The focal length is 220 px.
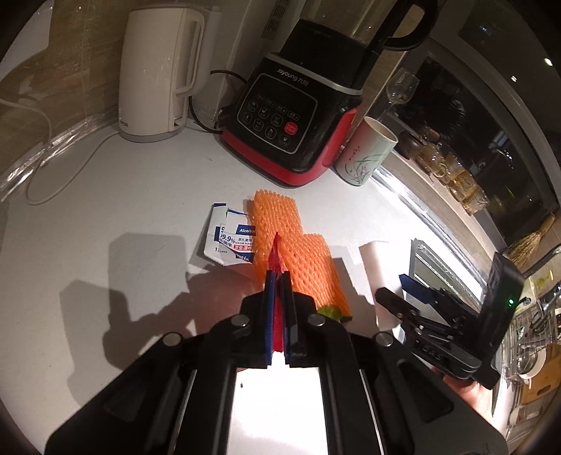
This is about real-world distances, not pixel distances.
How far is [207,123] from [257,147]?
0.149 metres

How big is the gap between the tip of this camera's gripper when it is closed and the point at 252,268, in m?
0.135

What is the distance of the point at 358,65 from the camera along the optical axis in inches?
9.39

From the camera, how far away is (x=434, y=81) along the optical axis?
15.01 inches

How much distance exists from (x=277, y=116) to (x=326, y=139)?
0.275 feet

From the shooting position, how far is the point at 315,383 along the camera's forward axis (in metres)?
0.200

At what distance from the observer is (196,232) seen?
0.869 ft

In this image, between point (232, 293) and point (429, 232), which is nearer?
point (232, 293)

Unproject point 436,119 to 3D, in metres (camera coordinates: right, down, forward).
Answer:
(0.476, -0.322, 0.452)

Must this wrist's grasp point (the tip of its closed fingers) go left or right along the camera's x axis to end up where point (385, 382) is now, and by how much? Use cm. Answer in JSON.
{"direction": "right", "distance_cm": 3.5}

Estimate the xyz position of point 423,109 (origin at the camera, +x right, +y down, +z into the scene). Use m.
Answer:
(0.432, -0.350, 0.455)

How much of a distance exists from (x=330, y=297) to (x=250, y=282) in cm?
9.9

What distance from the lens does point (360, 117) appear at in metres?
0.419

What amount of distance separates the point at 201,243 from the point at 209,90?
298 millimetres

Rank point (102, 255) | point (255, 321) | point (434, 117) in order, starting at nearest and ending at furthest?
point (255, 321), point (102, 255), point (434, 117)

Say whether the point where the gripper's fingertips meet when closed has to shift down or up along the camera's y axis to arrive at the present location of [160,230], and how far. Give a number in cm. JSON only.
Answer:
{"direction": "up", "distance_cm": 3.1}

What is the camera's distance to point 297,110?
0.283m

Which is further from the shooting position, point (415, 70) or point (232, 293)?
point (415, 70)

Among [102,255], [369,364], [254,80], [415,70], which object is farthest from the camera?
[415,70]

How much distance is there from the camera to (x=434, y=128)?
1.539 ft

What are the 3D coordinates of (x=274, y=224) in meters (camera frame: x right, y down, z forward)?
(-0.003, -0.004, 0.276)

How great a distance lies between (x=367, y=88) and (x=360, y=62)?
17.4 centimetres

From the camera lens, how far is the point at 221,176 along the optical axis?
33.6 cm

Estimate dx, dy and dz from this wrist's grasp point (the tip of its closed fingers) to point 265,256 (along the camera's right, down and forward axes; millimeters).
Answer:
(-12, -1, 119)

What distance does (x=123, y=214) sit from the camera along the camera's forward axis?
23.8cm

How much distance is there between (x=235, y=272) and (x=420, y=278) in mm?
391

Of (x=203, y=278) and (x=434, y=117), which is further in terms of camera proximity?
(x=434, y=117)
